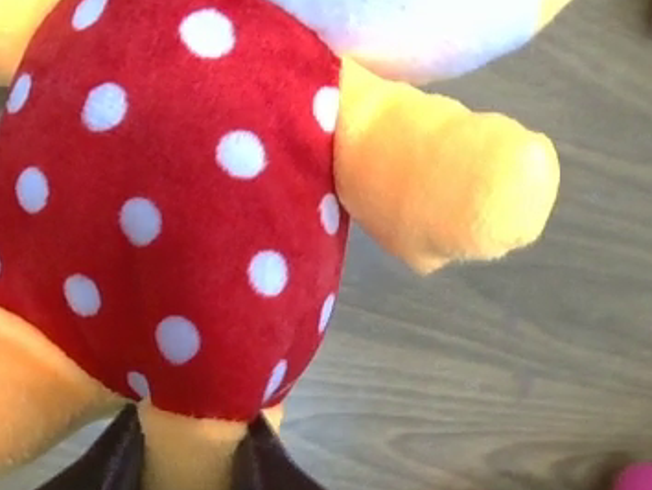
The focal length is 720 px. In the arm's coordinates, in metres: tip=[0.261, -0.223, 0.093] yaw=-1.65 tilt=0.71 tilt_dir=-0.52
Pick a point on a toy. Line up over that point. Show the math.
Toy: at (214, 109)
Going straight down, the gripper lands at: (116, 335)
Gap right in the image ≈ -0.004 m
Gap up in the image ≈ 0.061 m
Image right, in the arm's axes = (cos(yaw), sin(yaw)) = (cos(-1.65), sin(-1.65)) = (-0.079, -0.997)
Image up, in the arm's axes = (-sin(yaw), cos(yaw)) = (0.997, -0.079)
Move = gap right × image right + gap up × image up = -0.004 × (-0.079, -0.997) + 0.061 × (0.997, -0.079) = (0.061, -0.001) m
Goal = tip + move = (0.261, -0.223) + (0.061, -0.001) = (0.322, -0.224) m
Length of the move = √(0.061² + (-0.001)²) = 0.061 m
Lined up before the move (within 0.02 m)? 0.061 ≥ 0.02, so no
